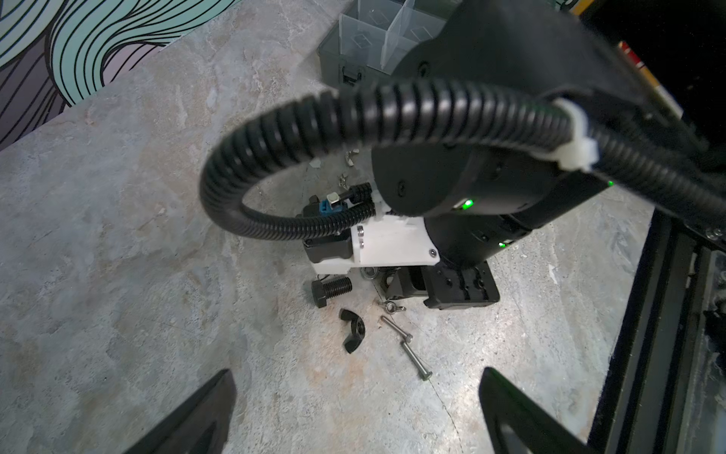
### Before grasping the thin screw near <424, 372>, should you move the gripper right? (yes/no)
Yes

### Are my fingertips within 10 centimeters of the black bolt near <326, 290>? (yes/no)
No

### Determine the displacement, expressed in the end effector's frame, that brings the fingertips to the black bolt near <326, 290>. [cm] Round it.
Left 3 centimeters; down 8 centimeters; forward 15 centimeters

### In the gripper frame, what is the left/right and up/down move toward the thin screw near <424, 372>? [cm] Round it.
Right 7 centimeters; down 14 centimeters

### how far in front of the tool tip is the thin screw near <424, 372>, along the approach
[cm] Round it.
Around 10 centimeters

